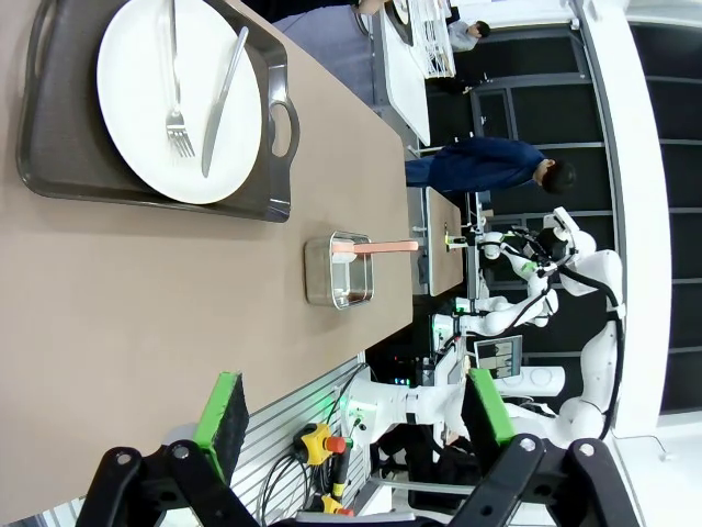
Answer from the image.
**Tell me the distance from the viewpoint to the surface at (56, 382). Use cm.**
Roughly 25.9 cm.

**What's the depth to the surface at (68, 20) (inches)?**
Roughly 9.7 in.

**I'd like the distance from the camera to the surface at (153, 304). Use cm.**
36.8 cm, roughly.

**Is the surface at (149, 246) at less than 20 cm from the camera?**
No

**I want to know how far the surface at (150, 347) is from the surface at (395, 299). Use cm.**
Somewhere around 80.3 cm.

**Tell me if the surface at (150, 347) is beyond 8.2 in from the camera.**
Yes

